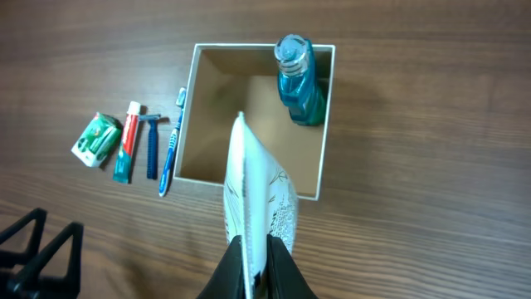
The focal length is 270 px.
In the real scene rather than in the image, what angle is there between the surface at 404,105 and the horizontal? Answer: 0°.
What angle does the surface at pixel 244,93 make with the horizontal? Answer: 1°.
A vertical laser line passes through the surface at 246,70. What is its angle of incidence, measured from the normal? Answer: 89°.
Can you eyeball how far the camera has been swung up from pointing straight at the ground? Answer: 15°.
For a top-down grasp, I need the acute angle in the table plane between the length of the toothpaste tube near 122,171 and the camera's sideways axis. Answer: 74°.
